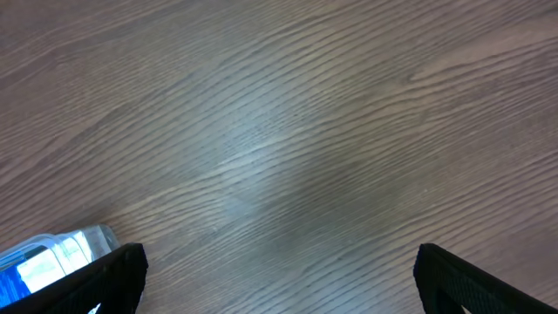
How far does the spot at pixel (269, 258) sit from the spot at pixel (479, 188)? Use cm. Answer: 28.0 centimetres
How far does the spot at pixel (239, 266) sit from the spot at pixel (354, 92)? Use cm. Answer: 26.4 centimetres
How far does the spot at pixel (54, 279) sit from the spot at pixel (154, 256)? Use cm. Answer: 10.4 centimetres
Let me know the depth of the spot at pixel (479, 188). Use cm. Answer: 35.5 centimetres
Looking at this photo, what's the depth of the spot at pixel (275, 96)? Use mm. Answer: 356 millimetres
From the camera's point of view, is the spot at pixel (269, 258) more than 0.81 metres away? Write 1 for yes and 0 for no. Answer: 0
